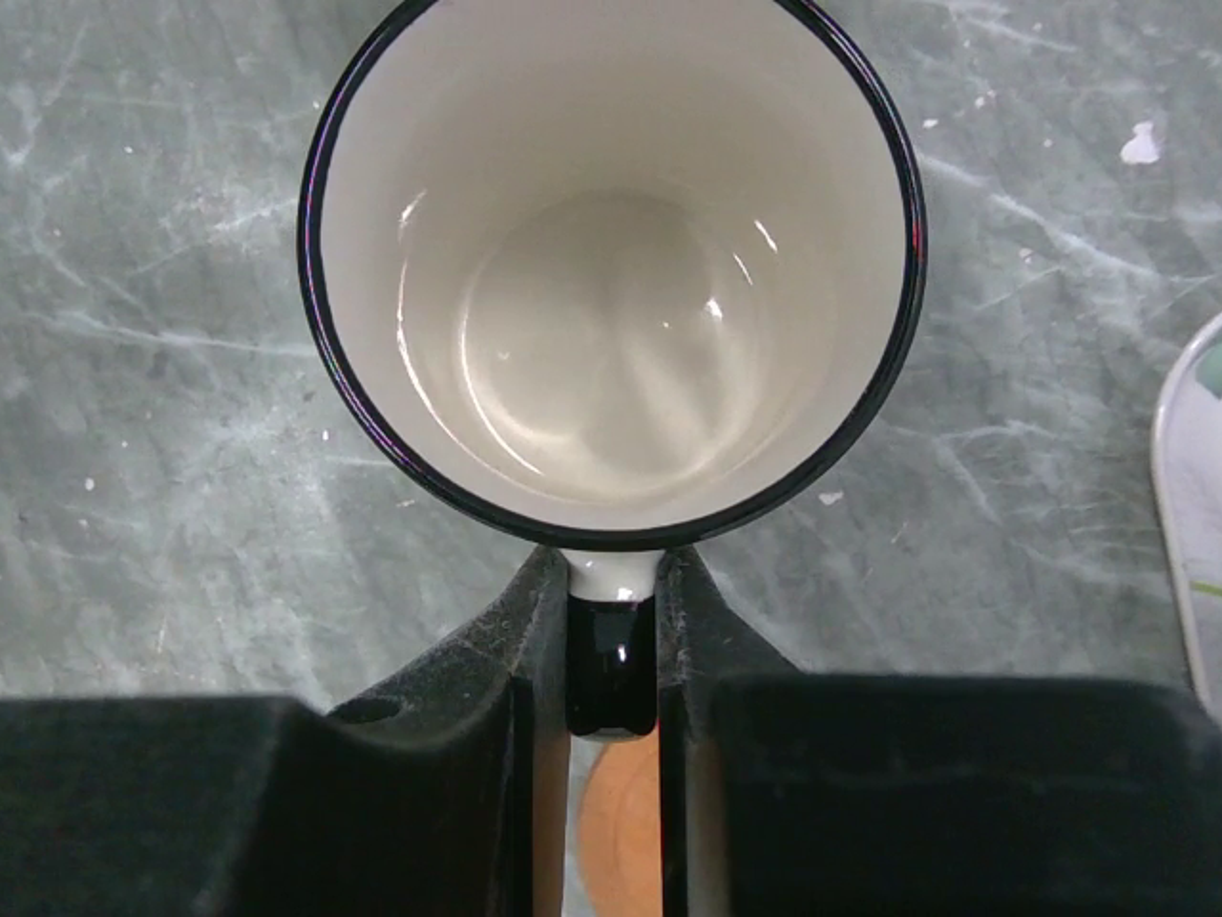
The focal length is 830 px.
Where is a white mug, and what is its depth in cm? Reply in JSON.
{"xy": [615, 268], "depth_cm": 18.7}
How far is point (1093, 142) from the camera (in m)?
0.237
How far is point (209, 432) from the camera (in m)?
0.233
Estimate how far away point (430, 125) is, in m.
0.132
